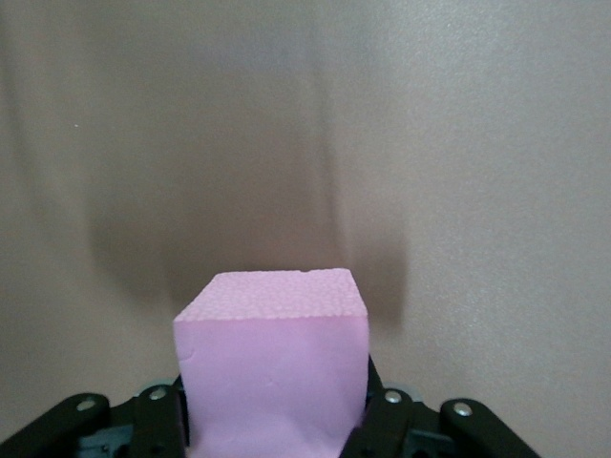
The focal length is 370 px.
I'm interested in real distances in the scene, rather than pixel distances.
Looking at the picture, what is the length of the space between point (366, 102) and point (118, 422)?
144 millimetres

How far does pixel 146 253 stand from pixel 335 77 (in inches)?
4.73

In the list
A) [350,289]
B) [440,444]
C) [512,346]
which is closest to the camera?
[440,444]

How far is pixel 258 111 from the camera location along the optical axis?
16.3cm

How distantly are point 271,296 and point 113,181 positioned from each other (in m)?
0.104

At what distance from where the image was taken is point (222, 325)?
0.359 feet

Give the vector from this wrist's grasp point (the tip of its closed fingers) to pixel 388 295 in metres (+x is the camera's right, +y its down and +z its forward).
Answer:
(0.046, -0.035, 0.000)

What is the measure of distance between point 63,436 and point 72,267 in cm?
11.4

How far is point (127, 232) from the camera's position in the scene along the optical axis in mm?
180

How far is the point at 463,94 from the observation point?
0.149m

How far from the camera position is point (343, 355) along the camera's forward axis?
0.361 feet

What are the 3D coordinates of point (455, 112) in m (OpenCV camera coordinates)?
(0.060, -0.050, 0.151)

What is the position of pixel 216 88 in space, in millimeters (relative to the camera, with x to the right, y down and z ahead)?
(-41, -64, 164)

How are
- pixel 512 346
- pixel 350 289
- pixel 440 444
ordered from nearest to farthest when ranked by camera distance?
pixel 440 444 < pixel 350 289 < pixel 512 346

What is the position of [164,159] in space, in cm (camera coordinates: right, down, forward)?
(-6.7, -3.4, 17.2)

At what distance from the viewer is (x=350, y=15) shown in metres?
0.152

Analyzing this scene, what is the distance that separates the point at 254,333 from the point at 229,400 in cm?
2.3

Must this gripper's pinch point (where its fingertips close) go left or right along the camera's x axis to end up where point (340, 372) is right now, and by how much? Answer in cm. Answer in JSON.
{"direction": "right", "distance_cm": 2.0}

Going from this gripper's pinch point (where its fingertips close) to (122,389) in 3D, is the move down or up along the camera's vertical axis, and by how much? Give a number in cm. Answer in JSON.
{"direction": "down", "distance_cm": 1.9}

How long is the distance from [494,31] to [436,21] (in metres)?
0.023

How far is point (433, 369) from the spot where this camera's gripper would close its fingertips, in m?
0.067

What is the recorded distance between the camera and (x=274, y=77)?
6.28 inches

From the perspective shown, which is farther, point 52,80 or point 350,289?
point 52,80

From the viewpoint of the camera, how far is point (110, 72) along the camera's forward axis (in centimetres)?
17.0

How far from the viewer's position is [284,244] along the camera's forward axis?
0.169 meters

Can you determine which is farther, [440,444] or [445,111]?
[445,111]

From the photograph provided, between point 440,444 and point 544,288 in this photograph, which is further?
point 544,288
